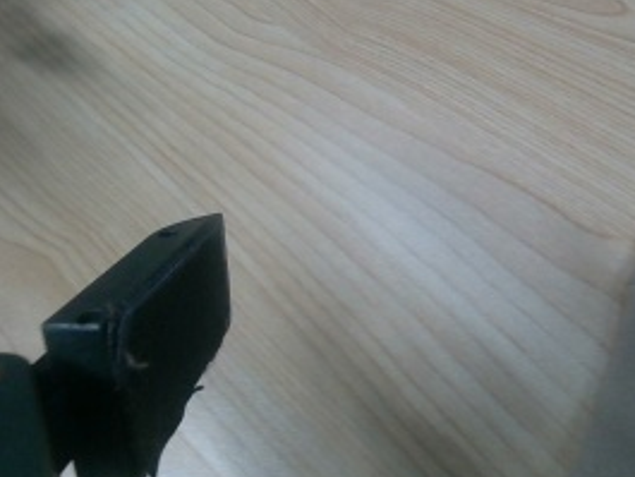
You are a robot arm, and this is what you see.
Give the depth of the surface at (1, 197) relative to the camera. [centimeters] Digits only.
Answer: 19.7
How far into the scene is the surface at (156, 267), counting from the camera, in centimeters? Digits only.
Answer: 7.8
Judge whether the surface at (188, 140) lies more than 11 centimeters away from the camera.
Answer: Yep.
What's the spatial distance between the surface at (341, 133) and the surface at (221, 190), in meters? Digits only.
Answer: 0.045
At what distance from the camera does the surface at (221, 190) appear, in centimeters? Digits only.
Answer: 18.0
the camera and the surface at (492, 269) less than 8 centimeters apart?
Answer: Nope.
